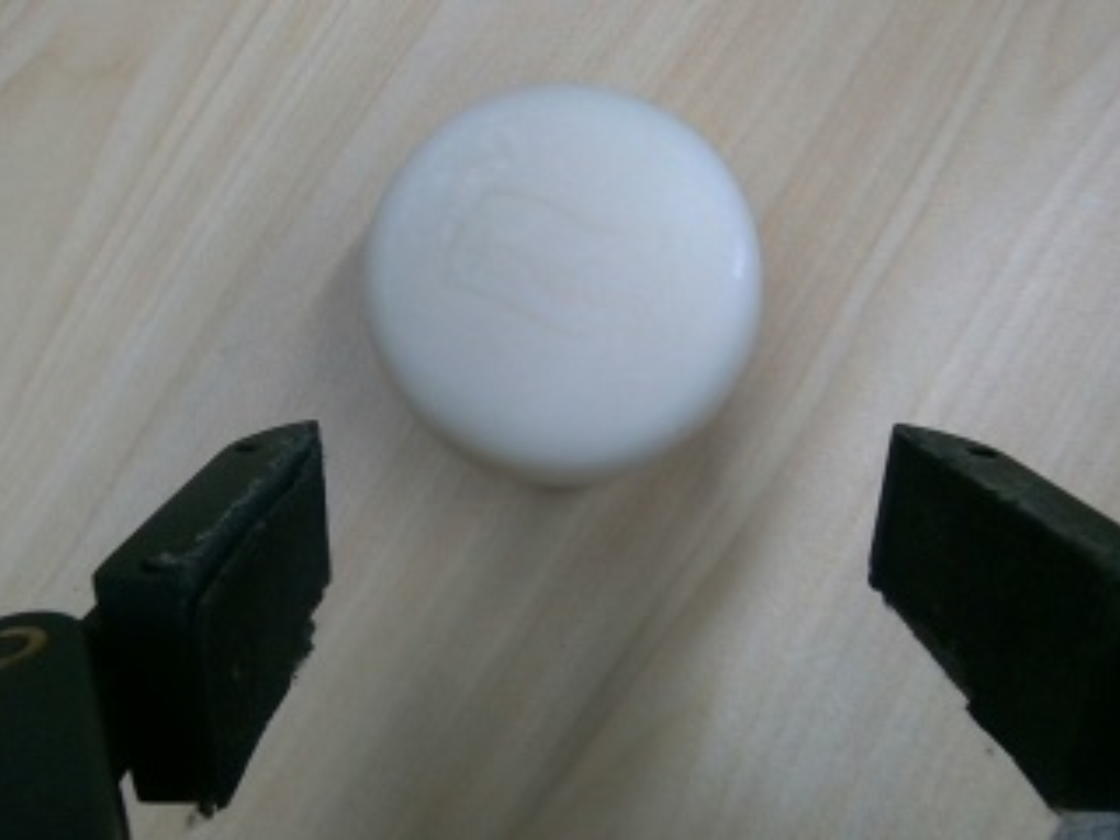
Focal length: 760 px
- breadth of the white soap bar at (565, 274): 0.060m
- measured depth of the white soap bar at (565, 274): 0.116m
